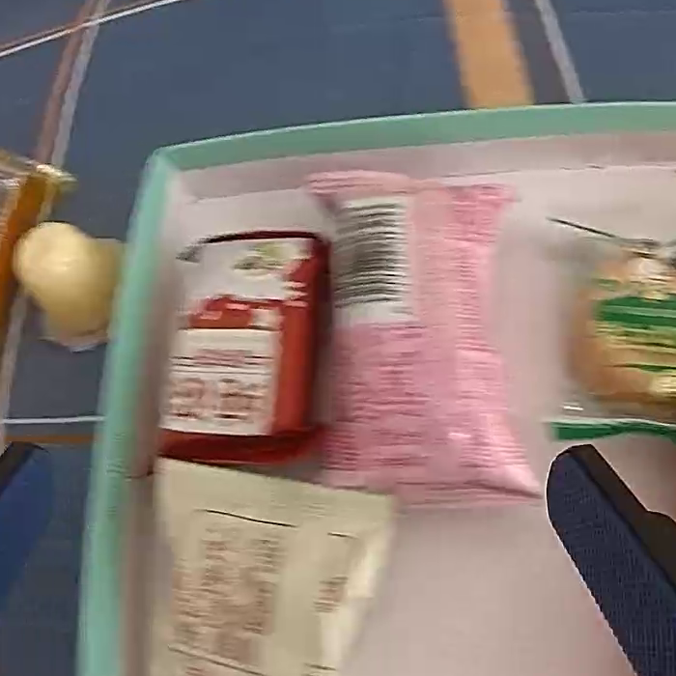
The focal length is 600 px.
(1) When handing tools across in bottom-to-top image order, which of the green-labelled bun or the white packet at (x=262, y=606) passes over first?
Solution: The white packet
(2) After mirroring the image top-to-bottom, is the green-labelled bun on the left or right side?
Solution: Right
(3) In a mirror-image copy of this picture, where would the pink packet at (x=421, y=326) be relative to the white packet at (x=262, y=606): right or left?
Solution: Left
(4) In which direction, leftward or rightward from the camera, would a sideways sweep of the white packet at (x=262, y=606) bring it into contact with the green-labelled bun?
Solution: Rightward
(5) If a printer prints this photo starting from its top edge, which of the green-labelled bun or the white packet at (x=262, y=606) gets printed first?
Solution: The green-labelled bun
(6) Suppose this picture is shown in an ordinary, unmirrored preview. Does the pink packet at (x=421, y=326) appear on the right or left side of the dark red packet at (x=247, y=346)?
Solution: Right
